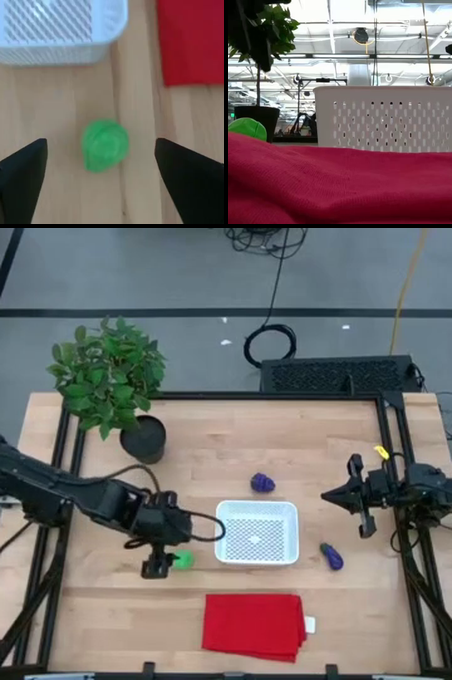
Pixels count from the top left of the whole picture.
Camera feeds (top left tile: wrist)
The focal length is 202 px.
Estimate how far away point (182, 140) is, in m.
0.237
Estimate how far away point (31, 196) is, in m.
0.085
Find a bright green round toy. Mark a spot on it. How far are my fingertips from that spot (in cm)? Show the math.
Where the fingertips would meet: pixel (103, 149), depth ≈ 11.0 cm
Bright green round toy: pixel (105, 144), depth ≈ 20.1 cm
Forward = object depth − fingertip depth = 20.1 − 11.0 = 9.1 cm
Right of the fingertips ≈ 1.0 cm
Down from the fingertips ≈ 1.2 cm
Straight-line distance = √(forward² + right² + down²) = √(9.1² + 1.0² + 1.2²) = 9.2 cm
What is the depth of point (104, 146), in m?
0.201
